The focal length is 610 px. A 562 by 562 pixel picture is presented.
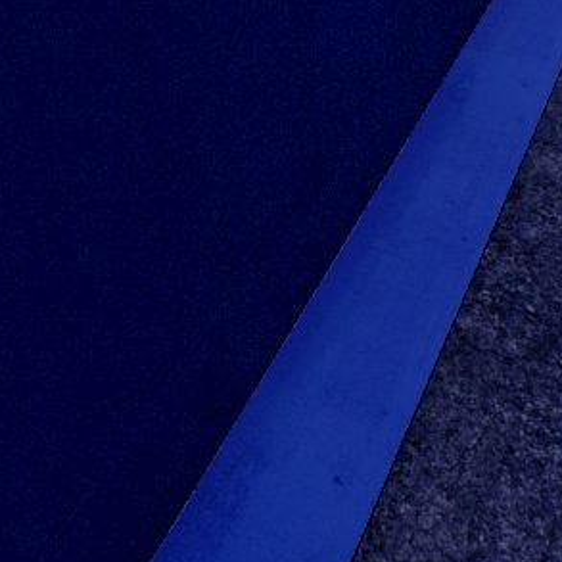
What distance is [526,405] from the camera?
1.93 metres

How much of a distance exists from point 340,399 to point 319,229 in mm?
569

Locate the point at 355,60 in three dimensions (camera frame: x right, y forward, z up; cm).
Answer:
(25, 192, 72)

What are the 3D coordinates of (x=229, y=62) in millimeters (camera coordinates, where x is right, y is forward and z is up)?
(-113, 1364, 498)

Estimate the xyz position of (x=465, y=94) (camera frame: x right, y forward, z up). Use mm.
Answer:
(883, 2766, 891)

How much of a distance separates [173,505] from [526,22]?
2821 mm

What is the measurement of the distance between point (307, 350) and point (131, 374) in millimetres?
803

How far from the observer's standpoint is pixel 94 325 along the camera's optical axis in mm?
1296

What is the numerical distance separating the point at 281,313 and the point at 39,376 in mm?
957

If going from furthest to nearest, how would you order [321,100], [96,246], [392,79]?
1. [392,79]
2. [321,100]
3. [96,246]

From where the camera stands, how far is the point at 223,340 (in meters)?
1.78

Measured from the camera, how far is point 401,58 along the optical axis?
227cm

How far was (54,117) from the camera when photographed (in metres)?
1.03

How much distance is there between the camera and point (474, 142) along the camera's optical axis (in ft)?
8.44

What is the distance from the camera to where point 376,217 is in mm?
2425

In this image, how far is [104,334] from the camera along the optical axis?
4.37ft

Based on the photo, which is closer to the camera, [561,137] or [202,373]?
[202,373]

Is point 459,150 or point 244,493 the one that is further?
point 459,150

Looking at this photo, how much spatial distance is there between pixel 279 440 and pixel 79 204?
3.63 feet

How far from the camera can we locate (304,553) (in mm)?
1783

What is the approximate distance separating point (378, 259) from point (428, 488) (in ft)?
2.72

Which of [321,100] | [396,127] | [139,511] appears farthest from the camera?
[396,127]

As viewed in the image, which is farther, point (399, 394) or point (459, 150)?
point (459, 150)
